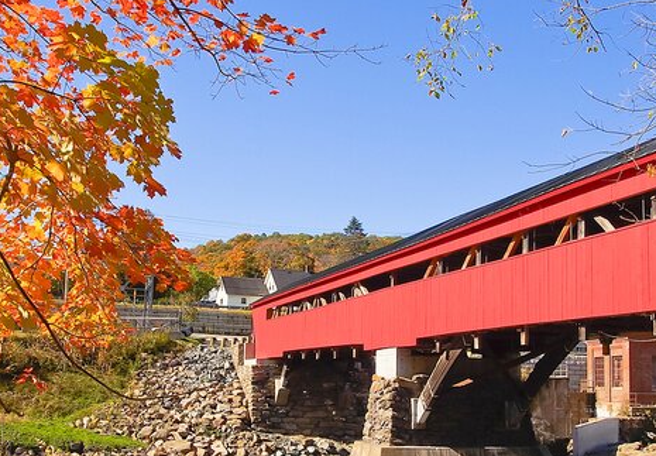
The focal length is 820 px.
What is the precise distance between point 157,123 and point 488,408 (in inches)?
549

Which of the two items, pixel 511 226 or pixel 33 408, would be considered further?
pixel 33 408

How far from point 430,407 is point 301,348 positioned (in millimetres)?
6792

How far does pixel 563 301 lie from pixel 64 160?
31.4ft

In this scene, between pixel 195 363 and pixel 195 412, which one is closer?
pixel 195 412

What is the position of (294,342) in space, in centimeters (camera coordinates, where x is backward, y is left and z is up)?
(-2198, 92, -310)

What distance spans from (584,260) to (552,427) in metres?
15.3

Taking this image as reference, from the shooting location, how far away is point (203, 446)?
2004 centimetres

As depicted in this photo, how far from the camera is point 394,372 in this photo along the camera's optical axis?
51.5 feet

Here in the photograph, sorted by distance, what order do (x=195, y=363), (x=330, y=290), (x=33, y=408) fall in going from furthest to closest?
(x=195, y=363) → (x=33, y=408) → (x=330, y=290)

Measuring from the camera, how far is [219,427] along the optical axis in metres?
22.7

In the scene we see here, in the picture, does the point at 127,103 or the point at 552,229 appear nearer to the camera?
the point at 127,103

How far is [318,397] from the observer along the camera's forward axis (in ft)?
80.7

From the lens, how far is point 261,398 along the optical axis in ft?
78.0

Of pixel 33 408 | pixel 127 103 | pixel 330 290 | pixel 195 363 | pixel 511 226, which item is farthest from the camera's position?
pixel 195 363

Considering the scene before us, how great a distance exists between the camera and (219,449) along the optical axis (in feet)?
64.2

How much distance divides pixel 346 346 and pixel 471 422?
3863 mm

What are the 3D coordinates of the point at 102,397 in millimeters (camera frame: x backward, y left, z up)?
(-25296, 7062, -5297)

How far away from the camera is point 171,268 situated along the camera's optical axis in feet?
11.8

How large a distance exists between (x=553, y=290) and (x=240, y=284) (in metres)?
47.5

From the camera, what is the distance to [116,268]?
3.63m

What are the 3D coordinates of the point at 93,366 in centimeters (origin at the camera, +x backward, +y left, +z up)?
(-2787, 805, -476)

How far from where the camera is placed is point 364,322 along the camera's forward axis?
1739cm
